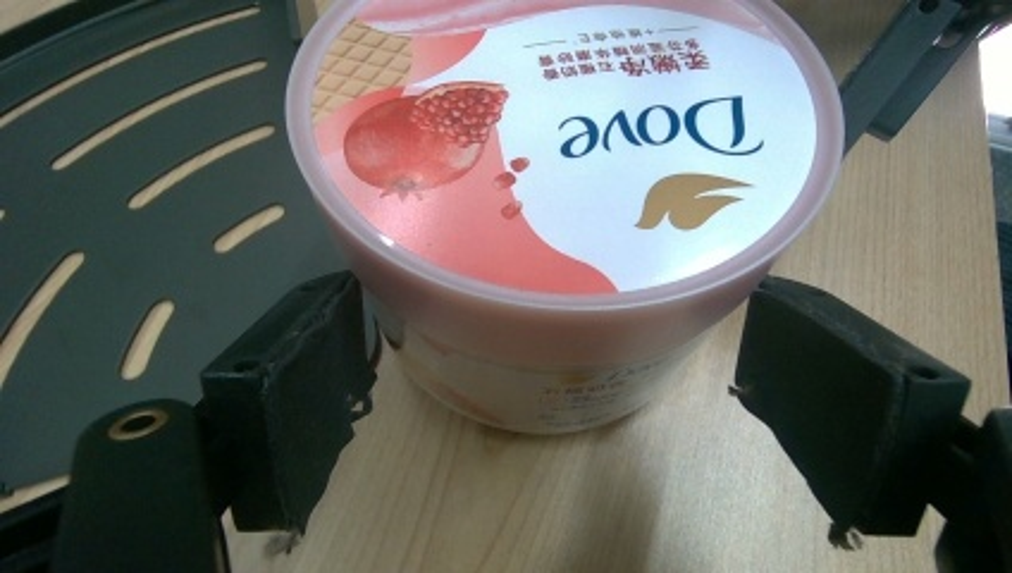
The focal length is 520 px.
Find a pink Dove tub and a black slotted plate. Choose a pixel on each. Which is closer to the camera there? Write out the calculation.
Pink Dove tub: pixel (571, 182), depth ≈ 7.2 cm
Black slotted plate: pixel (139, 254), depth ≈ 16.9 cm
Compare the depths: 7.2 < 16.9
Answer: pink Dove tub
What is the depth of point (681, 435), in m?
0.136
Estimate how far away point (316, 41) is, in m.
0.085
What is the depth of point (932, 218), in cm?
16.6
